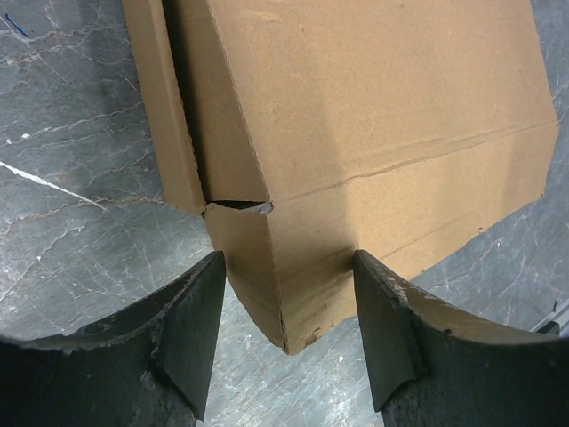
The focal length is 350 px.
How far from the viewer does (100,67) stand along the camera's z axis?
17.8 centimetres

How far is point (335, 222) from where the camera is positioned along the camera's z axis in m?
0.138

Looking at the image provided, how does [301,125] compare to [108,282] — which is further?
[108,282]

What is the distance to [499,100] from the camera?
21.3 centimetres

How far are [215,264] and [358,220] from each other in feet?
0.200

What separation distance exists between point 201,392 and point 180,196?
9.1 cm

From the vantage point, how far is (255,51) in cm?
12.1

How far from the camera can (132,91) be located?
7.35 inches

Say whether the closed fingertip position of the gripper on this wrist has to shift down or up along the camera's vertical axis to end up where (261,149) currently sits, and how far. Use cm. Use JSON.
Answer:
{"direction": "up", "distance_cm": 4.1}

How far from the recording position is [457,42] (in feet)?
0.630

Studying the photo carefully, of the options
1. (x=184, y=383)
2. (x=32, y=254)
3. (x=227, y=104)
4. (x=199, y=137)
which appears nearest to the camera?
(x=184, y=383)

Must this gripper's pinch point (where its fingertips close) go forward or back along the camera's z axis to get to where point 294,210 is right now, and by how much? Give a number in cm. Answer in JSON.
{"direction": "back", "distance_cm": 2.5}

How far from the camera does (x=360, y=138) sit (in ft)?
0.476

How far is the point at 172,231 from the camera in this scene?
20.7 cm

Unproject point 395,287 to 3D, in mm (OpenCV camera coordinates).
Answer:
(30, 21, 99)

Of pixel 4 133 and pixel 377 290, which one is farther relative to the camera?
pixel 4 133

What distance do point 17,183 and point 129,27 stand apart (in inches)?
3.75

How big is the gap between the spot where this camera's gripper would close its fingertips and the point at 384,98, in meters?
0.084

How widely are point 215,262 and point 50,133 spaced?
0.376ft

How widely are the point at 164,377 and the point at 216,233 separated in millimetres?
84

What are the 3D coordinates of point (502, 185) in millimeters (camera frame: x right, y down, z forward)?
(140, -18, 226)

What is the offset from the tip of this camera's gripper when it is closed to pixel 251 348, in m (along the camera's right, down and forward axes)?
(-0.025, 0.076, 0.095)

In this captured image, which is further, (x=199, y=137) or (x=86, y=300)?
(x=86, y=300)

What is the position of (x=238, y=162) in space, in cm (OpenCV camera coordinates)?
(-1.9, -1.8, 12.6)

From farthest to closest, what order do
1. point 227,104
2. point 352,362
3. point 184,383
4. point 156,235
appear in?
1. point 352,362
2. point 156,235
3. point 227,104
4. point 184,383

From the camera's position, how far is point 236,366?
24.0cm

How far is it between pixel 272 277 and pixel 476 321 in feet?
0.225
